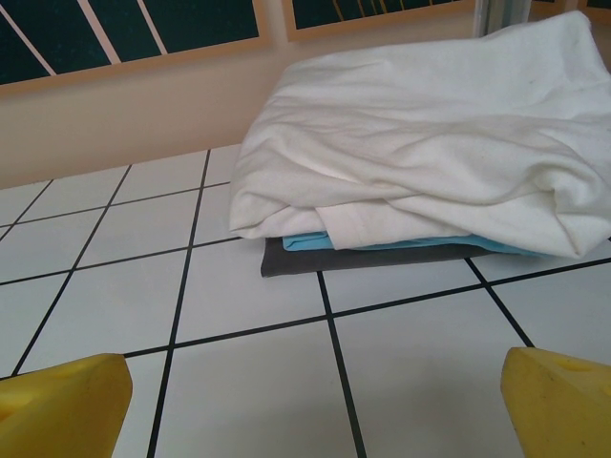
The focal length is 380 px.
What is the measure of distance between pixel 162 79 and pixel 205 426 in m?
0.384

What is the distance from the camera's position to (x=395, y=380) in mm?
194

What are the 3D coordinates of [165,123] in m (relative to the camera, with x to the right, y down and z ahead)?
(-0.171, -0.134, 0.459)

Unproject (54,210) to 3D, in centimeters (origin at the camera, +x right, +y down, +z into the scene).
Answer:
(-26.8, -2.4, 40.0)

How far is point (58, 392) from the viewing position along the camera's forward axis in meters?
0.071

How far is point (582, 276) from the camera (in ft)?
0.754

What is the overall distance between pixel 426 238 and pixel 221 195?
22.0 cm

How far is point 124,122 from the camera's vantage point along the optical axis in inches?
17.80

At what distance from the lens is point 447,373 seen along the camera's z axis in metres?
0.193

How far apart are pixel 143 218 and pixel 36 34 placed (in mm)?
238

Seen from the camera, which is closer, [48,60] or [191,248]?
[191,248]

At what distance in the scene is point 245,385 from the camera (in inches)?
8.01

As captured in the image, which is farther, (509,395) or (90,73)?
(90,73)

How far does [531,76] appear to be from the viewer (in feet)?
0.773

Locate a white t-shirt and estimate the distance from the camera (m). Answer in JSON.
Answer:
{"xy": [420, 143], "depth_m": 0.213}

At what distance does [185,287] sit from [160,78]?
0.917 ft

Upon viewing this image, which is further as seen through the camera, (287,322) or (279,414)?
(287,322)

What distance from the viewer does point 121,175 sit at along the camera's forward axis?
44.7 cm
